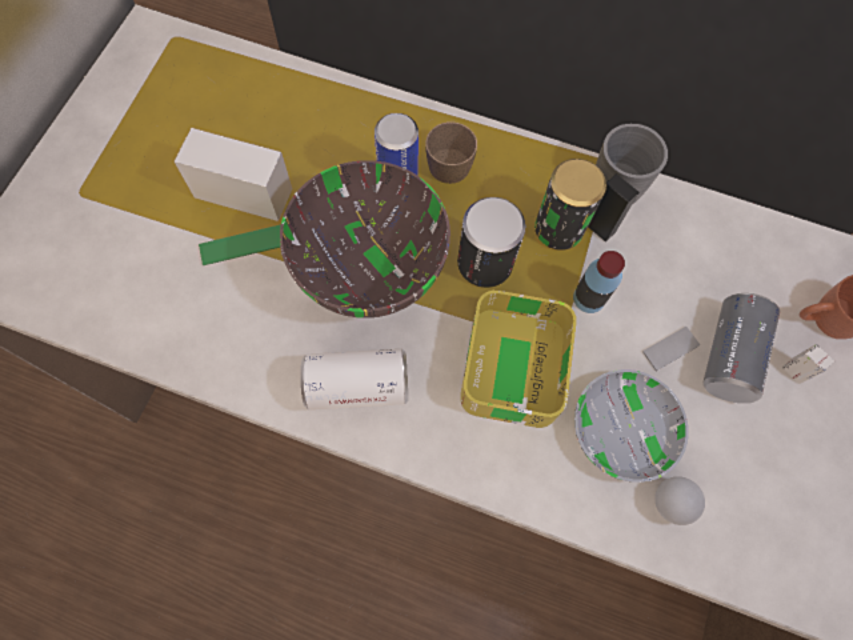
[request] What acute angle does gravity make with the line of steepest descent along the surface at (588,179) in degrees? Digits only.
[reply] 90
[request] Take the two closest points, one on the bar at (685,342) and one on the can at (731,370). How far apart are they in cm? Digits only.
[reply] 1.6
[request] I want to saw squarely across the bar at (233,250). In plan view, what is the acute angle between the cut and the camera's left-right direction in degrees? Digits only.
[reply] 71
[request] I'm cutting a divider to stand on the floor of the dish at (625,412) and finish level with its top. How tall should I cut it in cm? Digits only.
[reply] 2.6
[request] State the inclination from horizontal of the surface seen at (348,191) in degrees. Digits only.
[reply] 67
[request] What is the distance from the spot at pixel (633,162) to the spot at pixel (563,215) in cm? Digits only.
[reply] 19.1
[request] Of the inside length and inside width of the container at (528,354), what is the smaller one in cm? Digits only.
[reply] 11.3
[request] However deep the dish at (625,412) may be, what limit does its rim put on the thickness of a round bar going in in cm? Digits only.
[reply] 12.7
